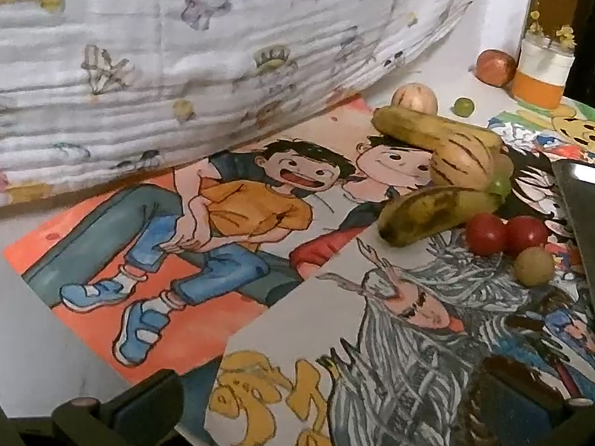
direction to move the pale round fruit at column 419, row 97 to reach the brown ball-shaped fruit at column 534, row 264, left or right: right
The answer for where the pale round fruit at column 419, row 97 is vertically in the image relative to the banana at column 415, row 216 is up.
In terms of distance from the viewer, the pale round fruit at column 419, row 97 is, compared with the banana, farther.
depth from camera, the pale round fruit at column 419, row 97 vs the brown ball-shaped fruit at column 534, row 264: farther
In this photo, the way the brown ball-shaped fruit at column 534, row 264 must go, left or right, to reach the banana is left.
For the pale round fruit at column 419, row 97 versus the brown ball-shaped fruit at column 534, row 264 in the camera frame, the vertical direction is up.
